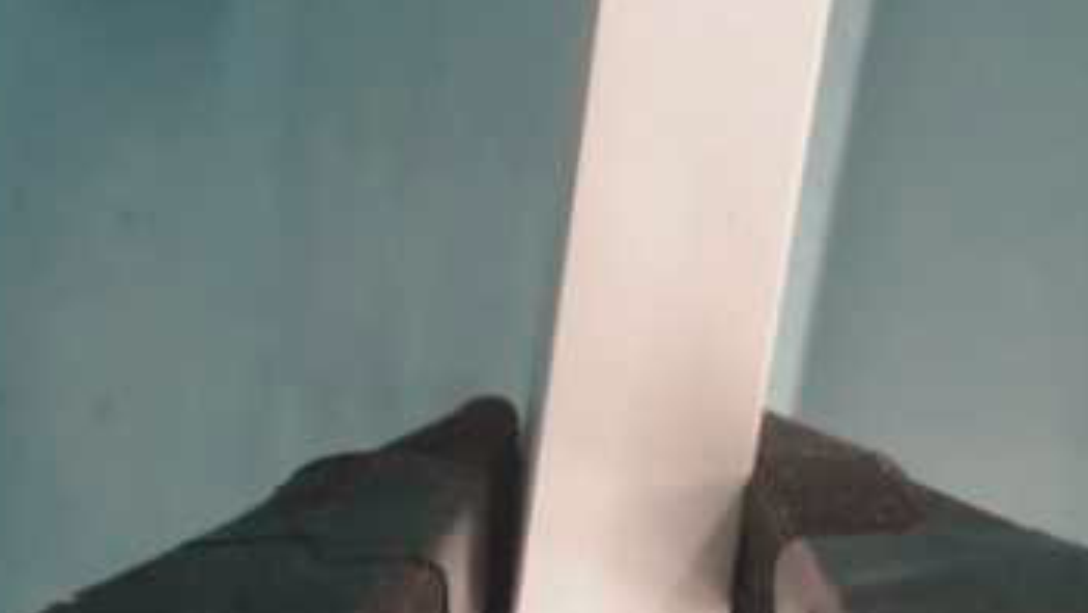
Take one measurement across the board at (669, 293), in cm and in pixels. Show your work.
Actual size ≈ 1.5 cm
Edge pixels: (561, 278), (777, 308)
Apparent size = √((777 - 561)² + (308 - 278)²) = 218 px
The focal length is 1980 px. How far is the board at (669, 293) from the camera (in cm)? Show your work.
Depth = focal length · actual size / apparent size = 1980 · 1.5 / 218 = 13.6 cm
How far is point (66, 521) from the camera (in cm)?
38.4
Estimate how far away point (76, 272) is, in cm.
37.3
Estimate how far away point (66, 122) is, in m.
0.367
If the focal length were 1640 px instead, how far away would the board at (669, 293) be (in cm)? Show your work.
Depth = focal length · actual size / apparent size = 1640 · 1.5 / 218 = 11.3 cm
